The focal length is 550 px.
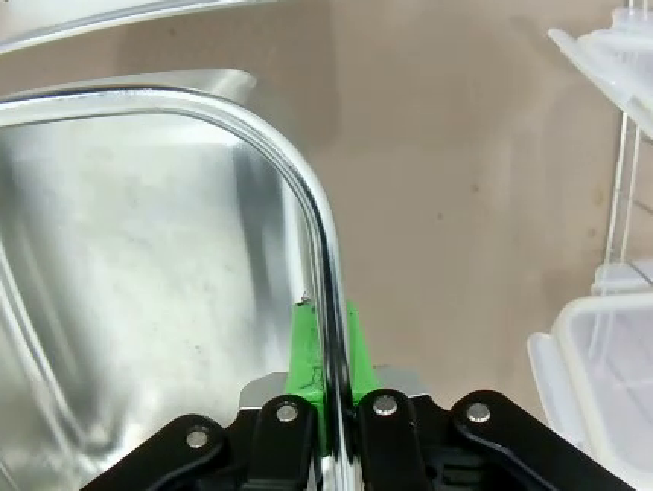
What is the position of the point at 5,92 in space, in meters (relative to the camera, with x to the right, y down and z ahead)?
(-0.210, -0.096, 0.308)

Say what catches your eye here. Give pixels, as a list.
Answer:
- empty tub (90, 288)

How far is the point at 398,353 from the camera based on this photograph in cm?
34.2

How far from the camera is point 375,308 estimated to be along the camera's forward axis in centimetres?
33.5

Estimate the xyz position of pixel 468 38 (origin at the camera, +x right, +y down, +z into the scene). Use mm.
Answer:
(77, -112, 280)

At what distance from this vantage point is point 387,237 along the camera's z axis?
0.32m

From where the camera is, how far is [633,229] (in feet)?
1.01

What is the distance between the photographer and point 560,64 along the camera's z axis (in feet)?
0.92

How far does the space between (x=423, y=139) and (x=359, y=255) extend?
0.08 meters

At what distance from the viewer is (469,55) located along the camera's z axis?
0.927 ft

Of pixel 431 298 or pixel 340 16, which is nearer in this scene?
pixel 340 16

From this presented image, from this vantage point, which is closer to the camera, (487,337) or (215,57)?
(215,57)

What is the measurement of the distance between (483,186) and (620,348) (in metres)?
0.14

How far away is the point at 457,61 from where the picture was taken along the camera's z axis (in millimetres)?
284

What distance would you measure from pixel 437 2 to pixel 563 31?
7.4 cm

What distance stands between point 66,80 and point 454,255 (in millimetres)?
259

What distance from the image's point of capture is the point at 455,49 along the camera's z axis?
0.28 metres
